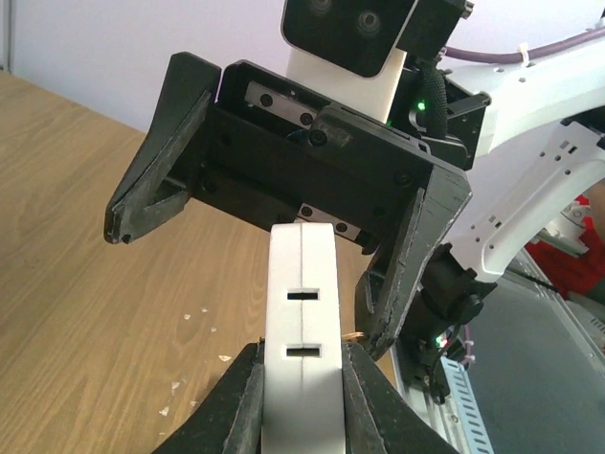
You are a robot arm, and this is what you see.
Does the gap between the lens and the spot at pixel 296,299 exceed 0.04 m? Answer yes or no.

Yes

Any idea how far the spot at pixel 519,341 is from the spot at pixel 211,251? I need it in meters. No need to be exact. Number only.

0.59

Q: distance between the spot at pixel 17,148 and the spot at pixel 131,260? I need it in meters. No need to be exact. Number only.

0.23

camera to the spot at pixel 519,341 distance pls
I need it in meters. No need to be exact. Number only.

0.69

